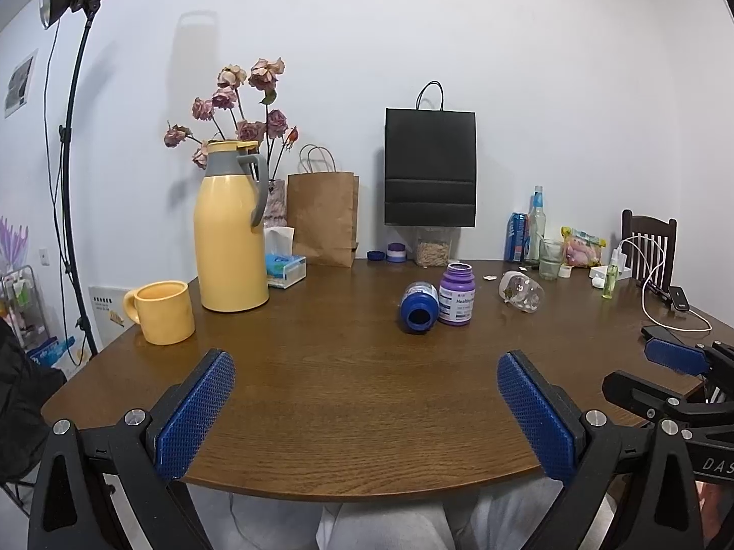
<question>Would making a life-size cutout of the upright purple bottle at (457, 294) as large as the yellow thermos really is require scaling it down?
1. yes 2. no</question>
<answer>2.</answer>
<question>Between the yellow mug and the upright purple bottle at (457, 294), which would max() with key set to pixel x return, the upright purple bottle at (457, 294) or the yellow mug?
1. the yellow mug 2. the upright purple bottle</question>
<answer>2.</answer>
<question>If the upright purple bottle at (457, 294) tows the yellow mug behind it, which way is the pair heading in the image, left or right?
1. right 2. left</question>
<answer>1.</answer>
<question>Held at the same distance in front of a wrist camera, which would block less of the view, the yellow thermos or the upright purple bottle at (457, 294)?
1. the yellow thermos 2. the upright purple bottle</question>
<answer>2.</answer>
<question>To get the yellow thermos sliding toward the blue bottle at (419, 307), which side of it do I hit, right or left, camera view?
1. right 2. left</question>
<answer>2.</answer>
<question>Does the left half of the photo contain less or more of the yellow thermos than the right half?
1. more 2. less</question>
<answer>1.</answer>
